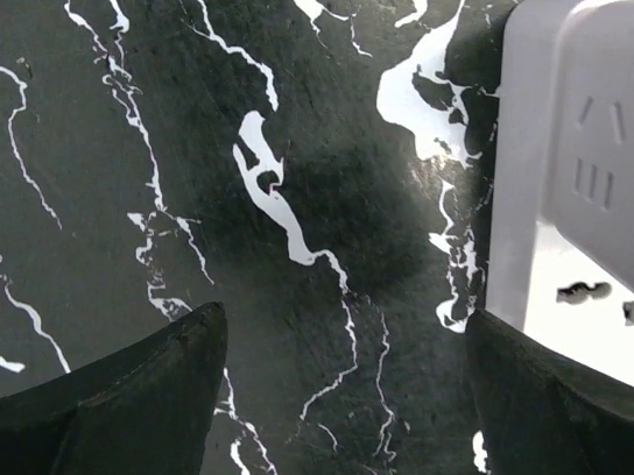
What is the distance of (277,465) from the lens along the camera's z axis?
206mm

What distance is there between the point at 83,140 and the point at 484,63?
0.118m

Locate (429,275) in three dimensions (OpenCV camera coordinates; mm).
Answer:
(40, 13, 173)

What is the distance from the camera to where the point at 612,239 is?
0.096m

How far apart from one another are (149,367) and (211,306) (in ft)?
0.153

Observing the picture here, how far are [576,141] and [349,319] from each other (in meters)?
0.099

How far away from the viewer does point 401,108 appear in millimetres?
150

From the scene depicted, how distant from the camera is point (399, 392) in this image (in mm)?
194

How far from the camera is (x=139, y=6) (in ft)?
0.449

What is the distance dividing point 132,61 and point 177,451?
0.102 metres

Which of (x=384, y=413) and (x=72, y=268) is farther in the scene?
(x=384, y=413)

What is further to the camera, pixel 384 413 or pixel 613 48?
pixel 384 413

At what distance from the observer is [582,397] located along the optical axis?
77 millimetres

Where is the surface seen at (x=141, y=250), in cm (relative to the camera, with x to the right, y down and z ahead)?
(-5.6, 0.4, 16.5)

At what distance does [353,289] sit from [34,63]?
11.4cm

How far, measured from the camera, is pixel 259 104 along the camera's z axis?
14.8 centimetres

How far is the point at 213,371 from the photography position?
5.40 inches

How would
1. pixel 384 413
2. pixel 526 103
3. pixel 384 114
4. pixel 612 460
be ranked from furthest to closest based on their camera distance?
pixel 384 413 → pixel 384 114 → pixel 526 103 → pixel 612 460

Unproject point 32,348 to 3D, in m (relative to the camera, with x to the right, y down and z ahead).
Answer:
(-0.097, 0.038, 0.177)

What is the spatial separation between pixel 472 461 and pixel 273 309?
4.60 inches

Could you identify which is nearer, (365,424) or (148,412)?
(148,412)

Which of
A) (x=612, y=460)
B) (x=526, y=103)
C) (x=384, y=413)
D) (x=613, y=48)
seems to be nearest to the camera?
(x=612, y=460)

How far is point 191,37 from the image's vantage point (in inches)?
5.53
